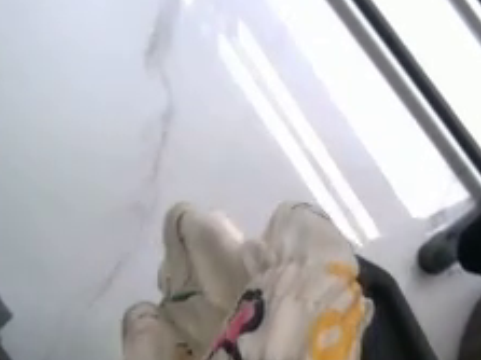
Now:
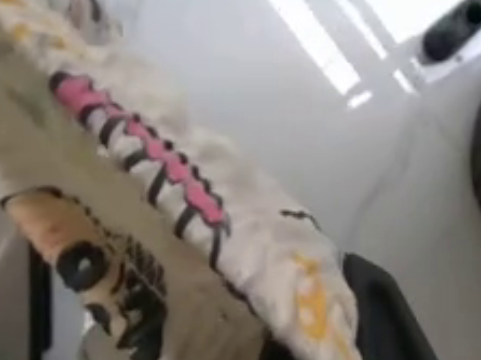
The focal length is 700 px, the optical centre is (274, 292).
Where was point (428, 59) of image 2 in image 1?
[421, 270]
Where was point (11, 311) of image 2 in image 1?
out of view
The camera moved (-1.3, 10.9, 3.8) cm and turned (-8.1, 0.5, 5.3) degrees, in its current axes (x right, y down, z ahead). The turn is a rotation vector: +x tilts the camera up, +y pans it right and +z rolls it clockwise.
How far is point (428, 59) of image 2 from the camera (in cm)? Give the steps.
In image 1: (421, 270)
Lens distortion: small
Corrected for the turn = (421, 270) rotated by (8.1, -0.5, -5.3) degrees = (410, 157)
Parallax in y = 157 - 59 = 98 px
Pixels from centre = 157 - 292 = -135 px
Depth = (focal length * move down - pixels from centre * move ahead) / parallax = (700 * 10.9 - (-135) * 3.8) / 98 = (7630 - (-513)) / 98 = 8143 / 98 = 83.1 cm
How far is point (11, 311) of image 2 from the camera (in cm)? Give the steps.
In image 1: out of view, so can't triangulate
Depth by eye ≈ 51.4 cm
